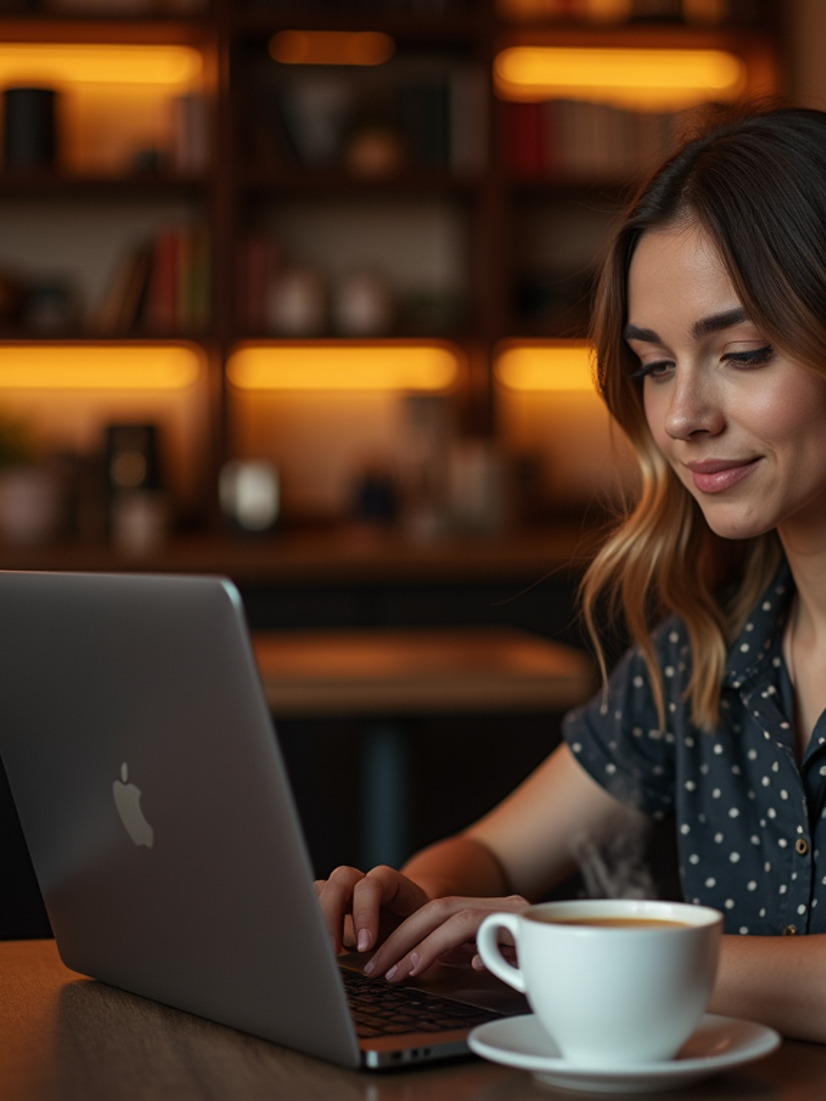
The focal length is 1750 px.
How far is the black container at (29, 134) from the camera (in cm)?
431.2
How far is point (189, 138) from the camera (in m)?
4.348
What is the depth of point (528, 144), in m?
4.477
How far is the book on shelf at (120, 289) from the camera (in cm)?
438.3
